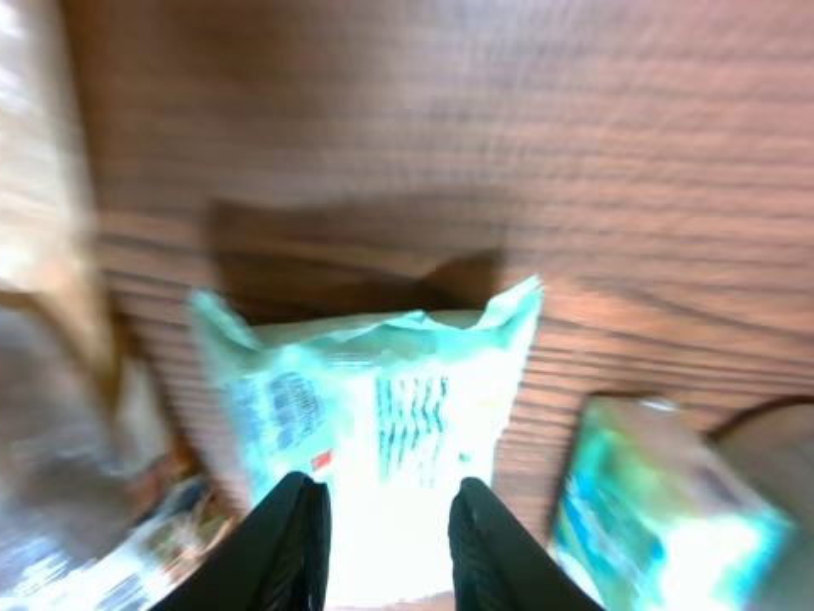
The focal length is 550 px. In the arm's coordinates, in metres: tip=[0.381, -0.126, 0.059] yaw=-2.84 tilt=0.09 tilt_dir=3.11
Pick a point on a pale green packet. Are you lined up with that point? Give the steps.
Pale green packet: pixel (368, 397)
Where the gripper would land: (366, 388)
Offset right in the image ≈ 0.000 m
Offset up in the image ≈ -0.003 m
Image right, in the arm's axes = (cos(yaw), sin(yaw)) = (cos(-2.84), sin(-2.84)) = (-0.955, -0.297)
Image up, in the arm's axes = (-sin(yaw), cos(yaw)) = (0.297, -0.955)
Move = offset right * image right + offset up * image up = 0.000 * (-0.955, -0.297) + (-0.003) * (0.297, -0.955) = (-0.001, 0.003) m
Goal = tip + move = (0.381, -0.126) + (-0.001, 0.003) = (0.380, -0.123) m
Distance to move = sqrt((-0.001)^2 + 0.003^2) = 0.003 m
Lined up (within 0.02 m)? 0.003 < 0.02, so yes
